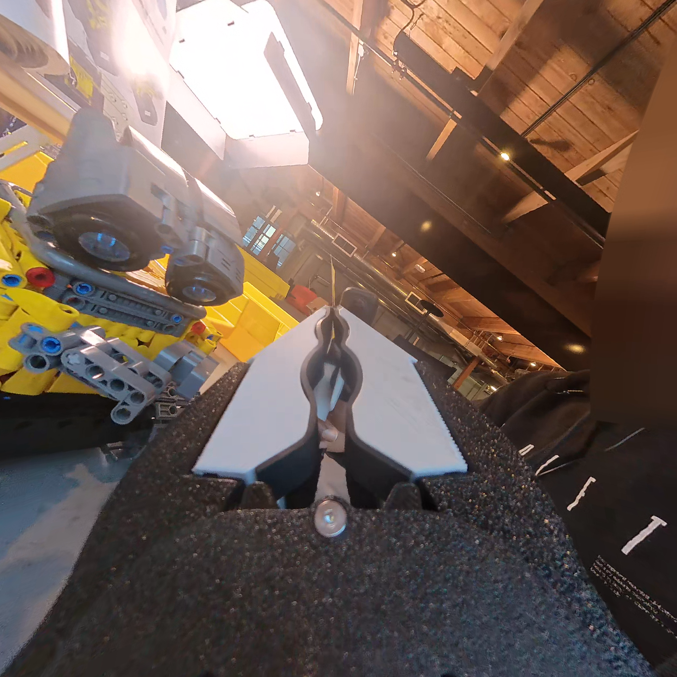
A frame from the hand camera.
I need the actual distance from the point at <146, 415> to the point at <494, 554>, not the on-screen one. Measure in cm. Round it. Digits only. 22
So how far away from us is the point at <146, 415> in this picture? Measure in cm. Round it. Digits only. 20
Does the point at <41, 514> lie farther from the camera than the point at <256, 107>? no
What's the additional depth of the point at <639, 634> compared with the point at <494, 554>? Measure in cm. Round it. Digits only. 11
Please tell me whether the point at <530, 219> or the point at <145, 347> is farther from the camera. point at <530, 219>
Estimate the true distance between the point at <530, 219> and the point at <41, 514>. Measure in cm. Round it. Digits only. 455
